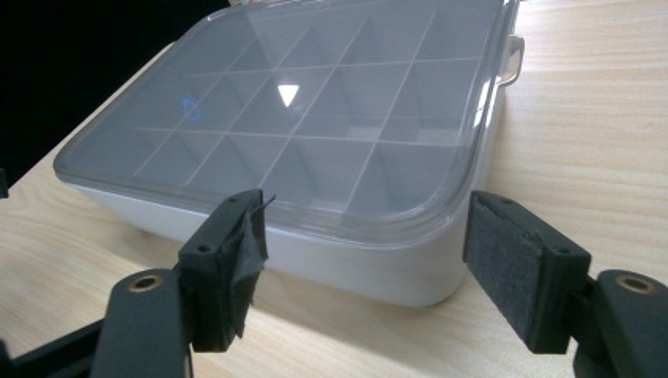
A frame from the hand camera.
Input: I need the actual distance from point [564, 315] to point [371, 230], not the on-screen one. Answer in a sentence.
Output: Going straight from point [564, 315] to point [371, 230] covers 76 mm.
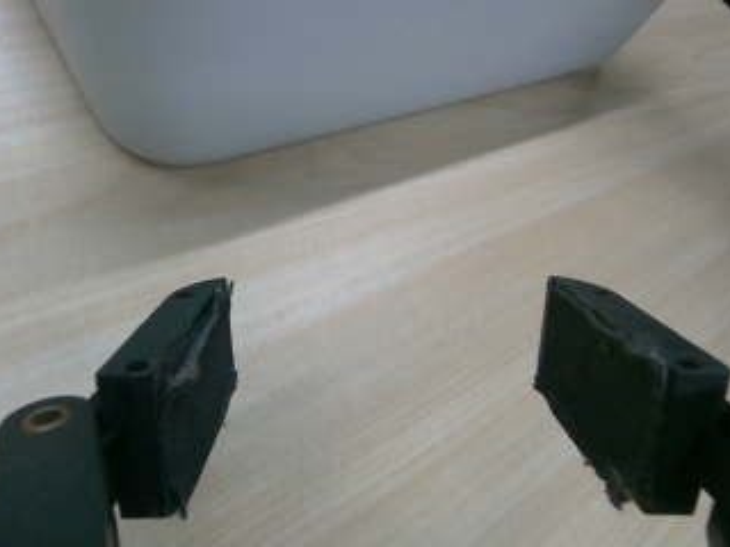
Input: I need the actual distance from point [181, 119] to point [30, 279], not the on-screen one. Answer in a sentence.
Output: Going straight from point [181, 119] to point [30, 279] covers 64 mm.
